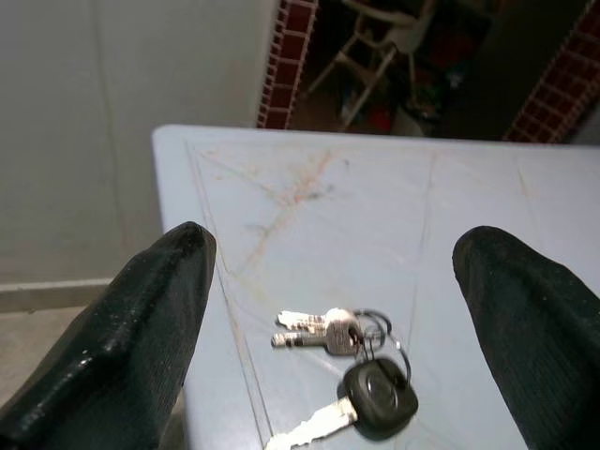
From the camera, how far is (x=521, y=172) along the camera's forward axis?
18.91 inches

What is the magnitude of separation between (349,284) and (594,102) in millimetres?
1174

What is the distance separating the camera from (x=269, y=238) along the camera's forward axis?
0.265 m

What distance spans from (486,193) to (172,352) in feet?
1.330

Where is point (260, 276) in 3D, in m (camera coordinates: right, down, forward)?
(-0.023, 0.037, 0.235)

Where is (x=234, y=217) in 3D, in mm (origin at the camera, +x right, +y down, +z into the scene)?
(-45, 0, 275)

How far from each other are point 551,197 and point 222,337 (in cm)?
42.6

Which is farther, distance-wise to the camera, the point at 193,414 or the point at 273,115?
the point at 273,115

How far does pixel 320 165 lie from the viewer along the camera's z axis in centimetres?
36.4

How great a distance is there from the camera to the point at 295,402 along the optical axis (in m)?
0.178

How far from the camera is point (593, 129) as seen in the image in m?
1.113

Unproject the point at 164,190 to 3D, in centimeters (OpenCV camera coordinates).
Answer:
(-9.8, -1.9, 28.0)

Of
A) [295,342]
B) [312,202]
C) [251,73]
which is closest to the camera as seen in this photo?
[295,342]

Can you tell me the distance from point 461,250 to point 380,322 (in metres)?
0.139

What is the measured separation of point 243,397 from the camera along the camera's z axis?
17.4cm

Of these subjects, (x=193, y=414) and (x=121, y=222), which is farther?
(x=121, y=222)

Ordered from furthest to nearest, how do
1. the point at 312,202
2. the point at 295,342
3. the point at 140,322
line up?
1. the point at 312,202
2. the point at 295,342
3. the point at 140,322

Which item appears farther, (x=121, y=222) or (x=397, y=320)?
(x=121, y=222)

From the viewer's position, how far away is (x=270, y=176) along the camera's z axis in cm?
32.8

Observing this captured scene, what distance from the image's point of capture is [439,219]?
0.340m

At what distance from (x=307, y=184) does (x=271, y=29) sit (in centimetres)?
47.7

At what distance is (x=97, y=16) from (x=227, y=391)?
26.28 inches

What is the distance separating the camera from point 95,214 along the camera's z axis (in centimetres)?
83.5
